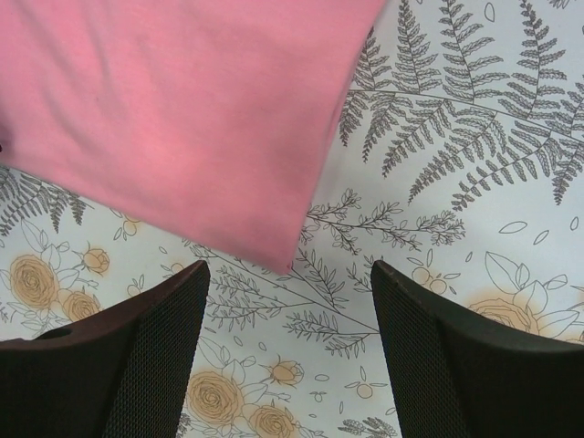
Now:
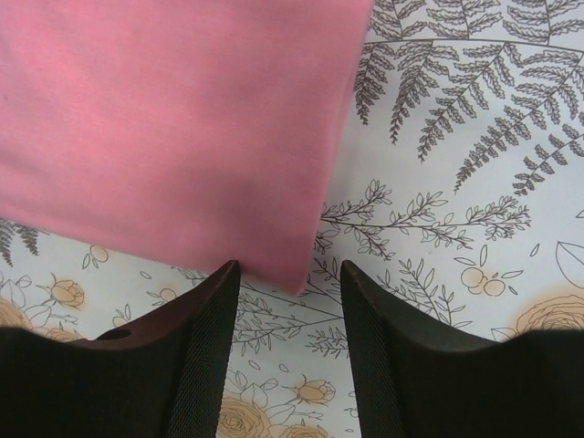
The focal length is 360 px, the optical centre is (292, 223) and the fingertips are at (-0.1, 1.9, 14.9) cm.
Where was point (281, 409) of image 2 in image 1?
[255, 387]
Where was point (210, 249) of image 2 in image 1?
[220, 229]
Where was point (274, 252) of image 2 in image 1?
[267, 236]
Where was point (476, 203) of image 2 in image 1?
[424, 213]
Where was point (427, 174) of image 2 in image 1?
[388, 188]
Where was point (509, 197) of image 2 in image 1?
[449, 211]
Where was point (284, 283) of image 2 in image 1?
[273, 266]
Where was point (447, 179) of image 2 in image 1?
[403, 193]
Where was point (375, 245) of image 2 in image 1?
[346, 240]
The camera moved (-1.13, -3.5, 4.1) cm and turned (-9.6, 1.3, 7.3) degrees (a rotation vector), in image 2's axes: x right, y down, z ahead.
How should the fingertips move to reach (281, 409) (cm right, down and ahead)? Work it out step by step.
Match in image 1: (255, 387)
Lens distortion: small
Without the rotation = (255, 387) rotated by (9.6, -1.3, -7.3) degrees = (265, 323)
Parallax in y = 323 - 409 = -86 px
Pixels from centre = 323 - 223 = 100 px
Depth = (focal length × move down - pixels from centre × move ahead) / parallax = (360 × (-3.5) - 100 × 4.1) / (-86) = (-1260 - 410) / (-86) = -1670 / (-86) = 19.4 cm
Right of the camera = (x - centre x) × depth / focal length = (281 - 292) × 19.4 / 360 = -0.6 cm
Down from the camera = (y - centre y) × depth / focal length = (409 - 223) × 19.4 / 360 = 10.0 cm
Offset = (right, down, depth) - fingertips = (-0.6, 10.0, 19.4) - (-0.1, 1.9, 14.9) = (-0.5, 8.1, 4.5) cm
Between the fingers? no
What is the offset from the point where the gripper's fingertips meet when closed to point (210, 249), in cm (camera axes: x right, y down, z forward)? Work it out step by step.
Match in image 1: (220, 229)
Lens distortion: small
Without the rotation = (220, 229) rotated by (9.6, -1.3, -7.3) degrees = (208, 178)
Parallax in y = 178 - 249 = -71 px
Pixels from centre = 178 - 223 = -45 px
Depth = (focal length × move down - pixels from centre × move ahead) / parallax = (360 × (-3.5) - (-45) × 4.1) / (-71) = (-1260 - (-184.5)) / (-71) = -1075.5 / (-71) = 15.1 cm
Right of the camera = (x - centre x) × depth / focal length = (210 - 292) × 15.1 / 360 = -3.4 cm
Down from the camera = (y - centre y) × depth / focal length = (249 - 223) × 15.1 / 360 = 1.1 cm
Offset = (right, down, depth) - fingertips = (-3.4, 1.1, 15.1) - (-0.1, 1.9, 14.9) = (-3.3, -0.8, 0.2) cm
Between the fingers? maybe
